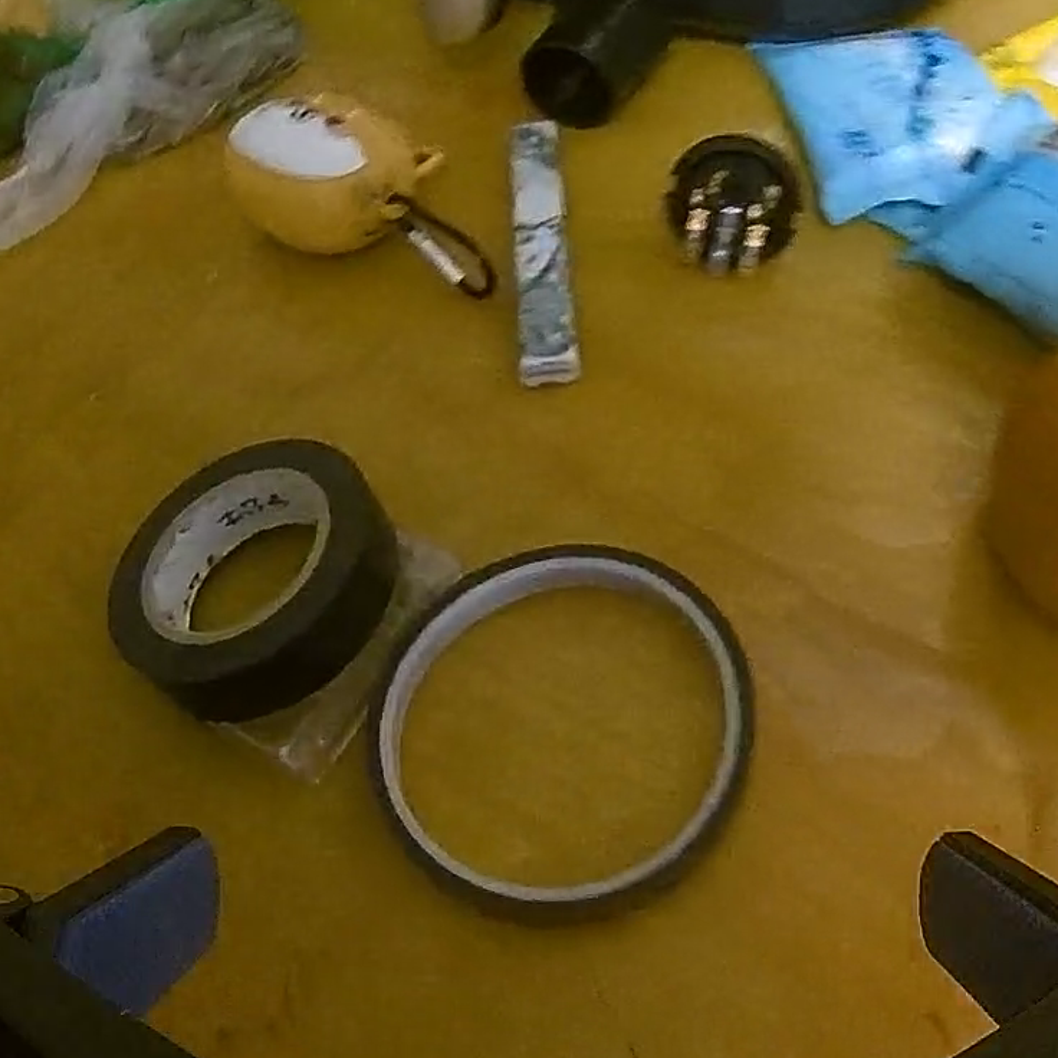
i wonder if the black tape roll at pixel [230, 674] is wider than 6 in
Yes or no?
No.
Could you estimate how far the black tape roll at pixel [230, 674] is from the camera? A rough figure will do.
Roughly 9 in.
